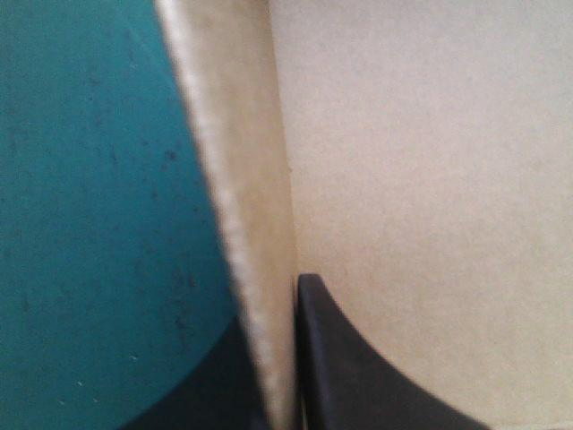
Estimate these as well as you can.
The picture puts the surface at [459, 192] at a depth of 7 in.
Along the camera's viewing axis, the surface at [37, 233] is 8 in out.
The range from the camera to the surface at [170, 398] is 3 in.
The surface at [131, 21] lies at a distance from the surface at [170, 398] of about 7 in.
